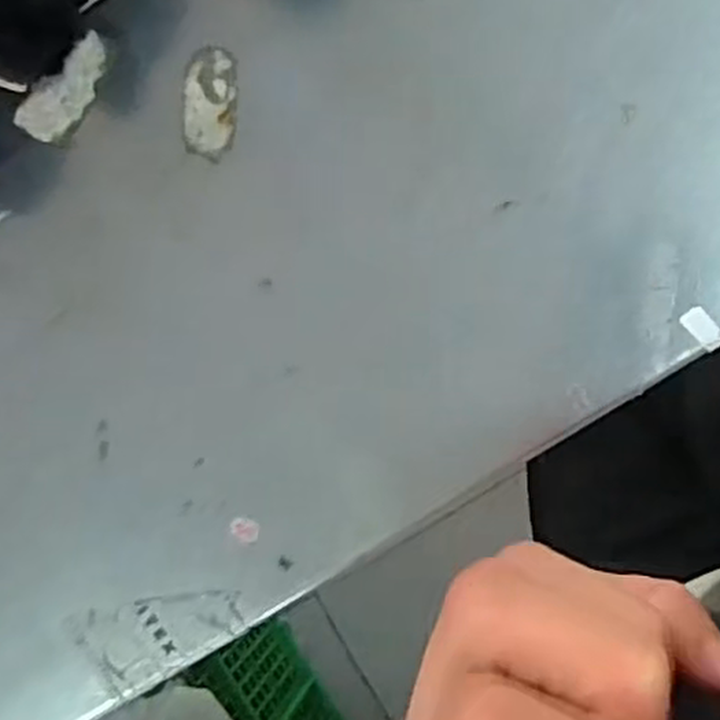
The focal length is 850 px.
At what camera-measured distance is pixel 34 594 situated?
14.75 inches

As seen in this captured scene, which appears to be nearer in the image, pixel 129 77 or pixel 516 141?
pixel 516 141

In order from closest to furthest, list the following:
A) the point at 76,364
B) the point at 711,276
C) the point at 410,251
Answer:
the point at 711,276
the point at 410,251
the point at 76,364

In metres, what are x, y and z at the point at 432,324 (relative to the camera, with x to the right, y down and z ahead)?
(0.028, -0.014, 0.323)

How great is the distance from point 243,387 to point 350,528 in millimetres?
68

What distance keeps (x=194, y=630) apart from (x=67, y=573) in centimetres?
5.6

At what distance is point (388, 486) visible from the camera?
1.099ft

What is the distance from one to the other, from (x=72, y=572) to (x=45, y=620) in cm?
2.3

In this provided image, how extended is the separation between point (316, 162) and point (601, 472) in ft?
0.702

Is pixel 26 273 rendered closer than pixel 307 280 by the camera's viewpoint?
No

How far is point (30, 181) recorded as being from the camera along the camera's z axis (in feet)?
1.179

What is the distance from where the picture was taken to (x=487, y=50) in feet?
0.983

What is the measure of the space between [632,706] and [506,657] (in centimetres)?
2.4

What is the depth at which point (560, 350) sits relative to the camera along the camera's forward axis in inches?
12.17

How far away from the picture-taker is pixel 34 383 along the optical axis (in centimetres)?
37.1

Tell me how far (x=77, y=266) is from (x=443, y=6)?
17.9 centimetres

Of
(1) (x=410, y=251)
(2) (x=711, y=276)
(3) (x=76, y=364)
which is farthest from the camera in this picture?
(3) (x=76, y=364)

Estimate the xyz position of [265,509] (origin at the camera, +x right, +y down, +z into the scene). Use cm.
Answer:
(-3.5, 5.6, 34.6)

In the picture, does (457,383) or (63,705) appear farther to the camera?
(63,705)

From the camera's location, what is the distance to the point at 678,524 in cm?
40.8

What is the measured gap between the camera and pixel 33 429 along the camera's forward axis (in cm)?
37.3

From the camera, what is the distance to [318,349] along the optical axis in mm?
334

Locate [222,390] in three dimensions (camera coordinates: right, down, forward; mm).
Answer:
(-51, 10, 343)
